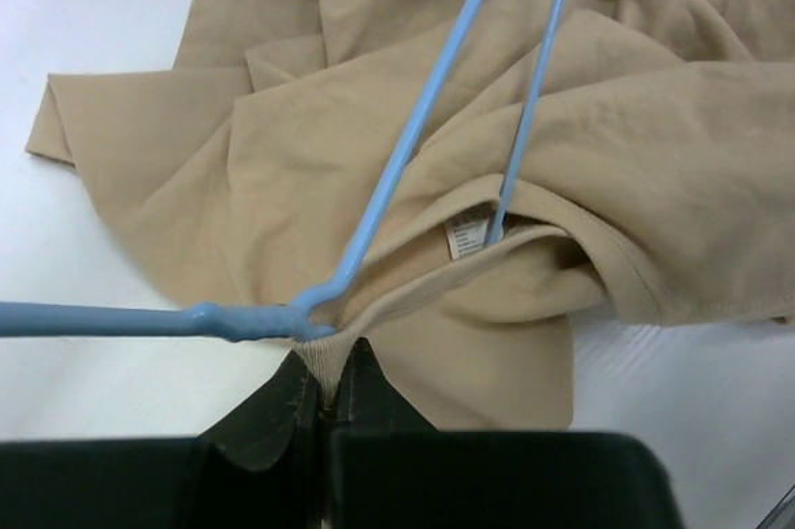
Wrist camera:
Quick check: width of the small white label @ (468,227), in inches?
0.7 inches
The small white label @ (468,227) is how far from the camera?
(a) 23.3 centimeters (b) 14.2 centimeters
a
